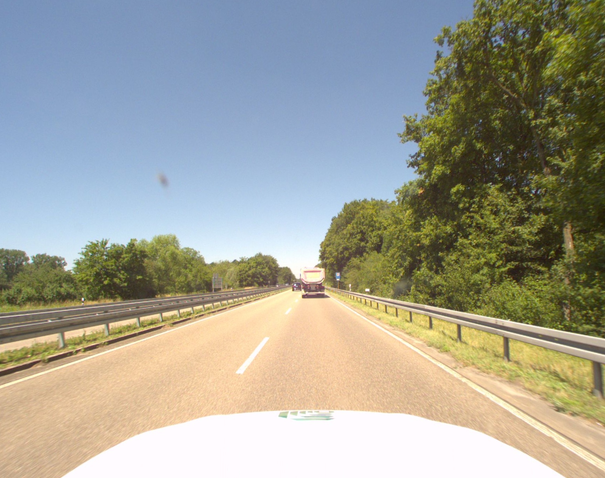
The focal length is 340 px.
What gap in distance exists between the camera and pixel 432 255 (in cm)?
1671

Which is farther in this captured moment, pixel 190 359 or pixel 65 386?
pixel 190 359

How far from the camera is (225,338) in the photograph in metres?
9.47

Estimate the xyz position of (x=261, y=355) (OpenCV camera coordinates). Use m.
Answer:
(-0.87, 2.44, 7.03)

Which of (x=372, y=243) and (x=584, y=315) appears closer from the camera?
(x=584, y=315)

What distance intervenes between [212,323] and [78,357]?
21.7ft

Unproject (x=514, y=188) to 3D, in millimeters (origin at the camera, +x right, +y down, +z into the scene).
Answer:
(7979, -1822, 13257)

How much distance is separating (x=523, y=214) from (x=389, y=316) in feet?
20.9

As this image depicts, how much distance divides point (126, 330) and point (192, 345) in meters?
4.41

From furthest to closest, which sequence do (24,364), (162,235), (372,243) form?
1. (162,235)
2. (372,243)
3. (24,364)

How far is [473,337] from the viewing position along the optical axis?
8.86m

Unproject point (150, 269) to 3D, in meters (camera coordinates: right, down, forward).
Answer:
(-22.35, 4.58, 50.05)

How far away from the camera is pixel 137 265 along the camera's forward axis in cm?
4504

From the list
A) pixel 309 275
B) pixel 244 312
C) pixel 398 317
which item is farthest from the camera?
pixel 309 275

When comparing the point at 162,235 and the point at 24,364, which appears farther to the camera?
the point at 162,235

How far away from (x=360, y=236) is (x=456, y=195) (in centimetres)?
3421

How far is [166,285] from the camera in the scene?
6020cm

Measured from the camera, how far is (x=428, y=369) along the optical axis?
5.66 m

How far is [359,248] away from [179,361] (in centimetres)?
4277

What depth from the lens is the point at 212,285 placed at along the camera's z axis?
74971 millimetres

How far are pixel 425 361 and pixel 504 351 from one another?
59.4 inches

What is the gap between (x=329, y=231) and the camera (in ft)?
206

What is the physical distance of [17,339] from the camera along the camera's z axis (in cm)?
702
